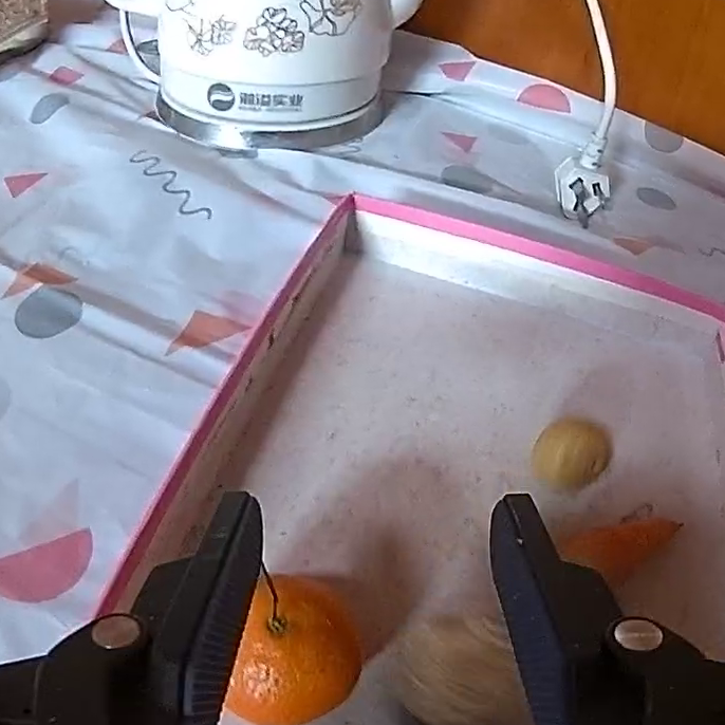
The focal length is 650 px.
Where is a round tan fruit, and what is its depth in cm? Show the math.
Location: (572, 453)
Edge pixels: (558, 494), (583, 418)
Size in the image = sqrt((583 - 558)^2 + (494 - 418)^2) = 80 px
True size ≈ 2.8 cm
Distance from the camera = focal length * true size / size in the image = 650 * 2.8 / 80 = 22.7 cm
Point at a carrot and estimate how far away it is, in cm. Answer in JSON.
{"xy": [623, 541], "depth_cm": 18.9}
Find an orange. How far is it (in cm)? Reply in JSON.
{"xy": [290, 652], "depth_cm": 13.4}
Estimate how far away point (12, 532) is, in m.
0.18
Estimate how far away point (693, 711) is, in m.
0.06
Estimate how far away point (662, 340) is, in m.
0.28
